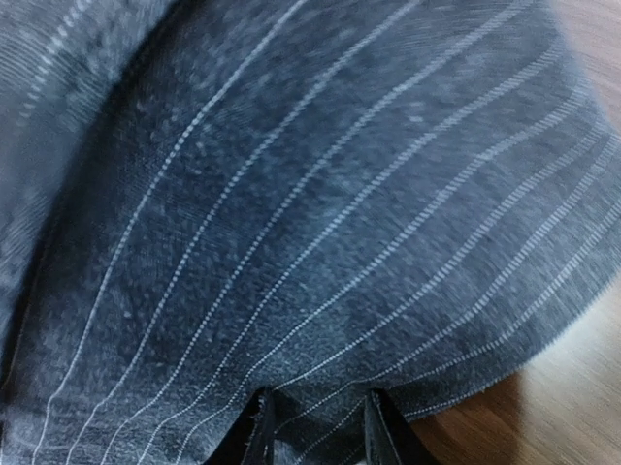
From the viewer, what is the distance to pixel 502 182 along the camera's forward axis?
7.6 cm

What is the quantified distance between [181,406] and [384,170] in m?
0.10

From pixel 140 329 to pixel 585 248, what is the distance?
0.14 meters

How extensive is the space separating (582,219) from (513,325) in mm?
35

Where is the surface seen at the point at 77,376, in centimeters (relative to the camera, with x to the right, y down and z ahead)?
(-8.9, 5.4, 9.2)

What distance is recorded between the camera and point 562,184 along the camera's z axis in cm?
7.2

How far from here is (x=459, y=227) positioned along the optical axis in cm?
7.9

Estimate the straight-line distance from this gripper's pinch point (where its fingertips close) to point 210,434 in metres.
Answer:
0.04

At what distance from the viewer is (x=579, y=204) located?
7.0 centimetres

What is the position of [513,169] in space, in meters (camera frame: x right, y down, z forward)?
(0.053, -0.016, 0.076)

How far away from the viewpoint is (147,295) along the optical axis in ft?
0.30

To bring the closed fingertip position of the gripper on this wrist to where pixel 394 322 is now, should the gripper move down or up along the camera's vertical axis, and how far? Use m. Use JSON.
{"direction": "up", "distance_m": 0.030}

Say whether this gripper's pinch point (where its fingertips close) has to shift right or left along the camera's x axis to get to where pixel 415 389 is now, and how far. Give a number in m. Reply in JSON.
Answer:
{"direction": "right", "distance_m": 0.027}

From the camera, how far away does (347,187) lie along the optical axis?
0.08 meters

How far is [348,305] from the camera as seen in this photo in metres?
0.09

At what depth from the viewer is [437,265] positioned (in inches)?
3.16

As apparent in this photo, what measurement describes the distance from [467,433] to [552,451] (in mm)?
28

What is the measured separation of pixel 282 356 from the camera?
0.09 metres

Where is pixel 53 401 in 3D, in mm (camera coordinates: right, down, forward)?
(-104, 68, 89)

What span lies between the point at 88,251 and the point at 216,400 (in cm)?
6.2

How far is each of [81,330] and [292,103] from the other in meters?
0.10

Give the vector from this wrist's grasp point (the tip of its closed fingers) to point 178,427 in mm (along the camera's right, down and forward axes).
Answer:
(-51, 16, 4)
